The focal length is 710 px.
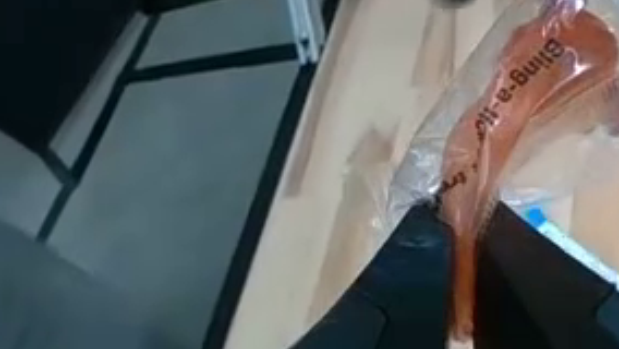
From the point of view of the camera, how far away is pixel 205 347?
50.8 centimetres

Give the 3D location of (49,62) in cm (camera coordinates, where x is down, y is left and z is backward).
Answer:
(-39.1, 88.4, -254.6)

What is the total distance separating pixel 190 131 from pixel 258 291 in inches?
66.72

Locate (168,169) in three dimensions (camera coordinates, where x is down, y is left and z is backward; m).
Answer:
(-0.020, 0.397, -2.121)

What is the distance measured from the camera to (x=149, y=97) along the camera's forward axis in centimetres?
240.1

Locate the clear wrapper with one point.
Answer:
(463, 230)

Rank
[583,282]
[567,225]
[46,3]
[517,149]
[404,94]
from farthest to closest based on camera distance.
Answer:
[46,3] > [404,94] > [567,225] > [517,149] > [583,282]

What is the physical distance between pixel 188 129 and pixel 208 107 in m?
0.086

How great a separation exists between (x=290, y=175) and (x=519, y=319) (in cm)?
47.6

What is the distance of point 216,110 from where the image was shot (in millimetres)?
2140

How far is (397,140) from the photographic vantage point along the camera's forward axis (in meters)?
0.505

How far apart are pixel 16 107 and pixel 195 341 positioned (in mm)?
2181

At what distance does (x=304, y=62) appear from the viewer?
2.015 ft

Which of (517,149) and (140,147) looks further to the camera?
(140,147)

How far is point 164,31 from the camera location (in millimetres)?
2589

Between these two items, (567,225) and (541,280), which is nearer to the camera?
(541,280)

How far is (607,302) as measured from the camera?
0.071m

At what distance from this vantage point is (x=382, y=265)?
82mm
